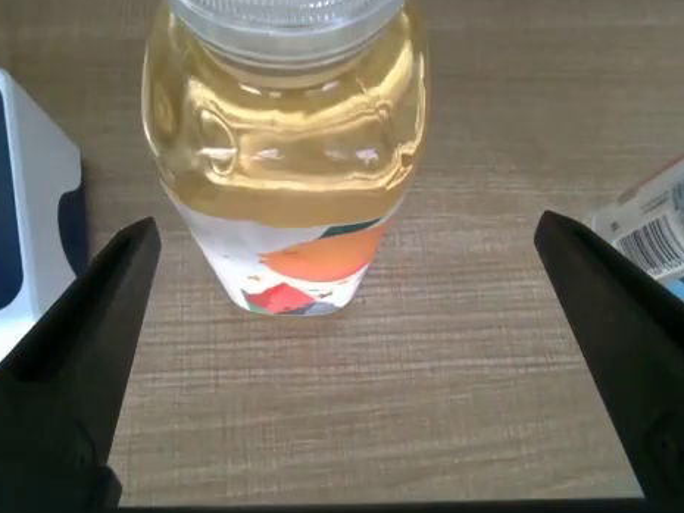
- proximity winner the point at [71, 22] vs the point at [191, 496]: the point at [191, 496]
- distance from camera to the point at [519, 47]: 277 millimeters
- the point at [462, 374] distance to camera: 213 millimeters
- the point at [419, 218] z-depth: 236 millimeters
- line length the point at [419, 218] to the point at [519, 47]: 126 millimeters
- the point at [99, 213] z distance from camera: 219 millimeters
